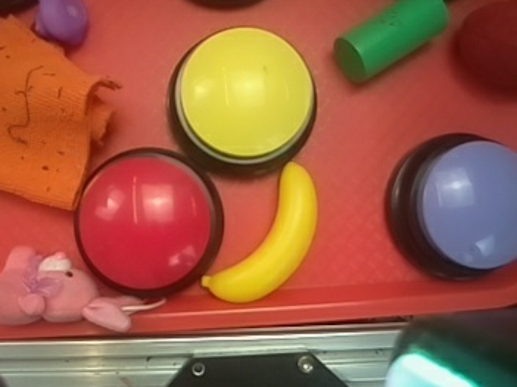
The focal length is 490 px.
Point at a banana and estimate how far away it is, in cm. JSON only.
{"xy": [267, 243], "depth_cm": 28.2}
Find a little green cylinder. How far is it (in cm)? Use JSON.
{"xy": [392, 36], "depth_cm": 27.4}
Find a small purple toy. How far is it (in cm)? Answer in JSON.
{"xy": [61, 15], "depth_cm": 28.2}
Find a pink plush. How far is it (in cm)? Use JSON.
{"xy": [39, 290], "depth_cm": 26.4}
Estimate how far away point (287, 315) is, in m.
0.28
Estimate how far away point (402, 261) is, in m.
0.30
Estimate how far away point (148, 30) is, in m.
0.30
